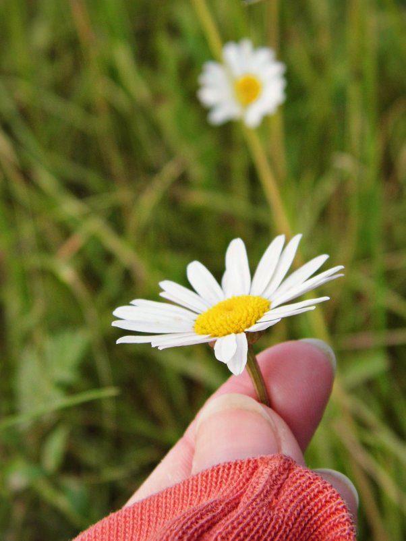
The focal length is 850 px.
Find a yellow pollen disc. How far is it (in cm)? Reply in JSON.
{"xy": [231, 316], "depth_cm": 16.6}
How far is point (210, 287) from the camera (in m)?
0.192
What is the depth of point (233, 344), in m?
0.155
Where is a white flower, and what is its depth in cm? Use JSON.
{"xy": [227, 301], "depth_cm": 17.6}
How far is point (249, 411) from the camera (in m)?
0.167
